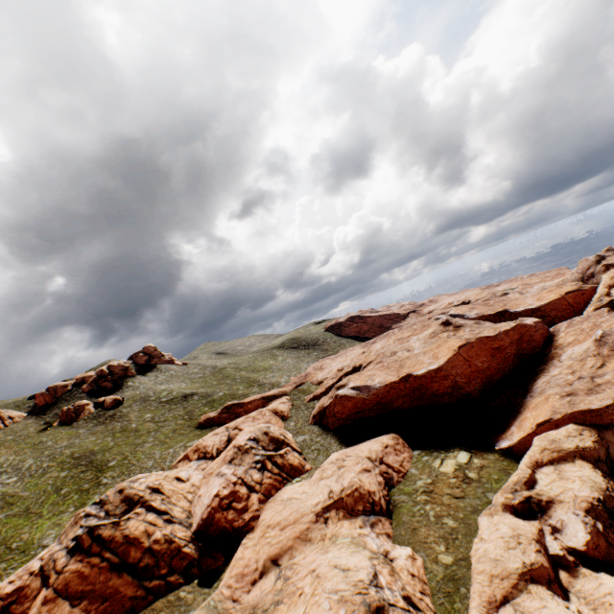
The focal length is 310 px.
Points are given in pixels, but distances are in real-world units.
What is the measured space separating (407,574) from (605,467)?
2055 cm

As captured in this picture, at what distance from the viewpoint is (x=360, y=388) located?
47.9m

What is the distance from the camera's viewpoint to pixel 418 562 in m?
25.4

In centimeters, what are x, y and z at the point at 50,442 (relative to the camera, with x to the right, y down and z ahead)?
(-4788, 2533, 5728)

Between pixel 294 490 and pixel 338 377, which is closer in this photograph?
pixel 294 490

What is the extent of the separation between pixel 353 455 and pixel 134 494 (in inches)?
967

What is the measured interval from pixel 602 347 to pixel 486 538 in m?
29.1

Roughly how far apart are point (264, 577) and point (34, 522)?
32949 millimetres

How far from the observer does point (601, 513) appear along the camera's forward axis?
23.6 meters

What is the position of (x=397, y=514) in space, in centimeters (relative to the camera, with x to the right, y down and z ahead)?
(899, 2060, 3045)

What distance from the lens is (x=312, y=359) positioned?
79875 mm

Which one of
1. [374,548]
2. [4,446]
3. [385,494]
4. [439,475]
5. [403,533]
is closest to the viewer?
[374,548]

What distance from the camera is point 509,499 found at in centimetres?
2714

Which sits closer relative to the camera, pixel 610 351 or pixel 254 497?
pixel 254 497

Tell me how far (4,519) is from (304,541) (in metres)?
40.1

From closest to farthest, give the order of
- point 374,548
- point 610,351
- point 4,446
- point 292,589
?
point 292,589, point 374,548, point 610,351, point 4,446

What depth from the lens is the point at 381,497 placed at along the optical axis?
3094 cm

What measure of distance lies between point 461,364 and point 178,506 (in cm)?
4111

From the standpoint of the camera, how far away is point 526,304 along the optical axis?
64.6 metres

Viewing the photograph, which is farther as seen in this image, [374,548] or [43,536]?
[43,536]

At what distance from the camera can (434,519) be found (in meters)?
29.3

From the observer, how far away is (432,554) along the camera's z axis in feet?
85.9

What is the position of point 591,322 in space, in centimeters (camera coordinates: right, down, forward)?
(4230, 235, 4566)
